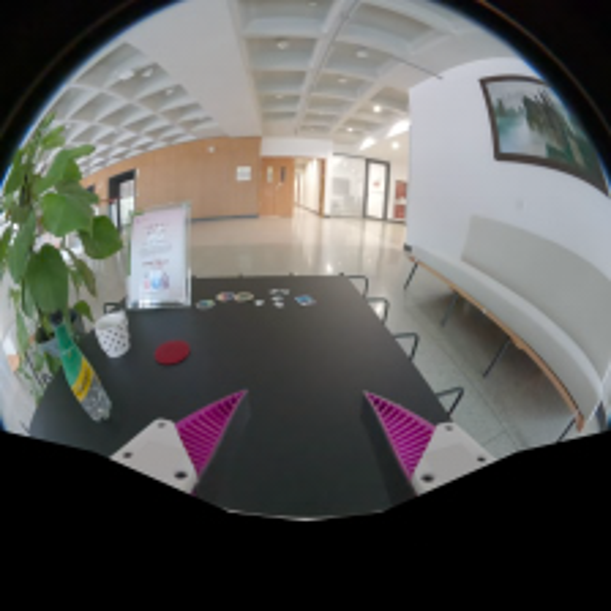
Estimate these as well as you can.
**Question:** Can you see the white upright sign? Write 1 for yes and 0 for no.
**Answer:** 1

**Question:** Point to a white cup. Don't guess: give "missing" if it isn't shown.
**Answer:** 110,334

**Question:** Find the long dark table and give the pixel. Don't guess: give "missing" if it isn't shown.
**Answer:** 287,383

